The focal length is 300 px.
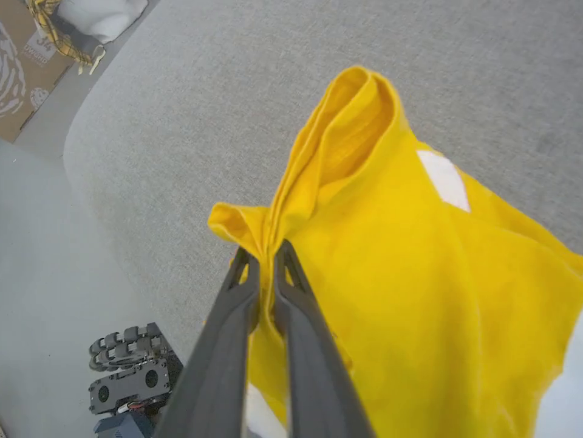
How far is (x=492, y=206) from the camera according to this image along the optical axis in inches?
5.84

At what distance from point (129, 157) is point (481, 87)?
27.6cm

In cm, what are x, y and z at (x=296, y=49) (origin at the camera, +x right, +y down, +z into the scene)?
(0.4, -12.5, 22.4)

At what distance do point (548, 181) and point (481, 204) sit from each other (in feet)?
0.098

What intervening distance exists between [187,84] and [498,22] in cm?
22.6

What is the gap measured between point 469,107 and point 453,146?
2.3 centimetres

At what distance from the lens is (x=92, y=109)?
0.328 meters

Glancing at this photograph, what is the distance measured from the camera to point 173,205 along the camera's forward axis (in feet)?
0.774

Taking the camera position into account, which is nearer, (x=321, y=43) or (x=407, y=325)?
(x=407, y=325)

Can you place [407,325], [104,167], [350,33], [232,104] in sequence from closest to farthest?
[407,325], [350,33], [232,104], [104,167]

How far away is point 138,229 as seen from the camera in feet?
0.814

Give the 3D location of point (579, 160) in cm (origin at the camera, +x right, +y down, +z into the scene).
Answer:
(12.8, -2.6, 14.5)

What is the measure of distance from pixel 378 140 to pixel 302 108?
0.254 ft

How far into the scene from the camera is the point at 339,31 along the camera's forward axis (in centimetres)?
21.4

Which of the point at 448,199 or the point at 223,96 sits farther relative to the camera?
the point at 223,96

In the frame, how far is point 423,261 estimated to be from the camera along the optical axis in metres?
0.140

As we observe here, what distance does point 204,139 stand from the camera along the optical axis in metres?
0.238

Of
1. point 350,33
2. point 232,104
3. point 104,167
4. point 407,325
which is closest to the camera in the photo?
point 407,325

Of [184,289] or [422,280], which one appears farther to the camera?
[184,289]

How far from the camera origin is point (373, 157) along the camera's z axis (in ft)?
0.480

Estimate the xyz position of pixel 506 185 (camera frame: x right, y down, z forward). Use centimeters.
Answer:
(10.0, -1.6, 15.2)

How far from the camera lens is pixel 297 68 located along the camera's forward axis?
217 mm

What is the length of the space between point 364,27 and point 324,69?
3.8 cm
